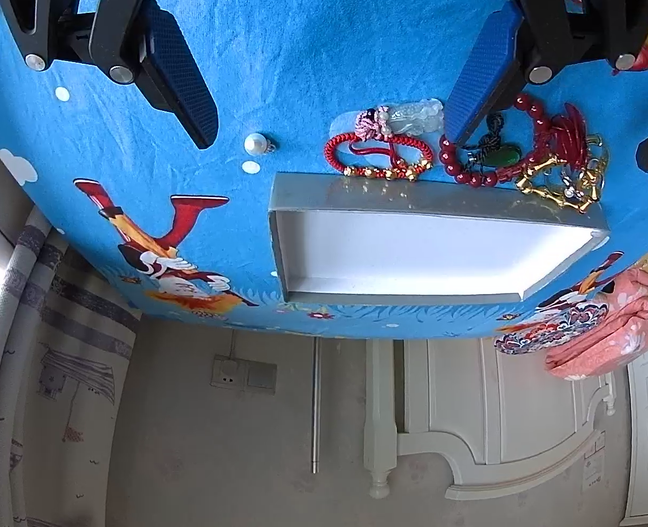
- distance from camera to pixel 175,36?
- 66 millimeters.
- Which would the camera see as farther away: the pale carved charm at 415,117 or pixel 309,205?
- Pixel 309,205.
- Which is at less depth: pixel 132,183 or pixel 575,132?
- Pixel 575,132.
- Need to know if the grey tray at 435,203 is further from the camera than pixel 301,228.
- No.
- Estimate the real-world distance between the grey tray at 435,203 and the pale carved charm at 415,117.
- 68 millimeters.
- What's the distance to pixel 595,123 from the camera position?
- 153 millimeters.
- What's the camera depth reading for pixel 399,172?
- 211 millimeters.
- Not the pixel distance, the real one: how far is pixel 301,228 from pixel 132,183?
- 150 millimeters.
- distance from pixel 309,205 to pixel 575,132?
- 171 millimeters.
